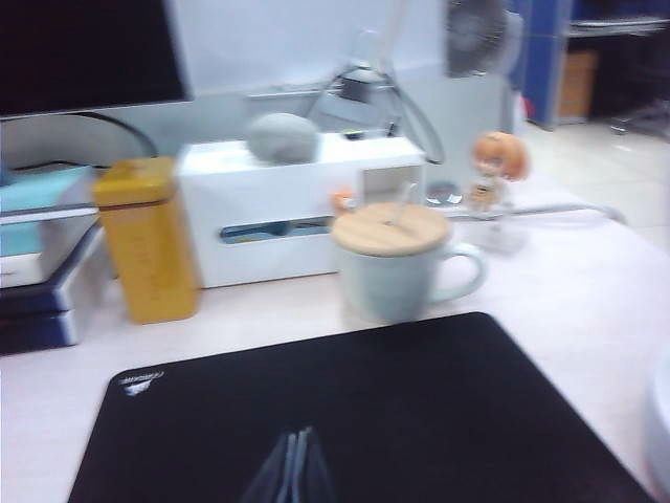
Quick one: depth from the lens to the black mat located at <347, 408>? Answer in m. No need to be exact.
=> 0.33 m
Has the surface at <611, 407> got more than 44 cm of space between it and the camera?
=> no
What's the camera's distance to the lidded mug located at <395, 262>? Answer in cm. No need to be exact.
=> 38 cm
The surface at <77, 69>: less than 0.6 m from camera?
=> yes
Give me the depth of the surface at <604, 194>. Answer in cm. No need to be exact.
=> 244 cm
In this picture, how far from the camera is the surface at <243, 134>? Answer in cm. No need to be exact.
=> 62 cm
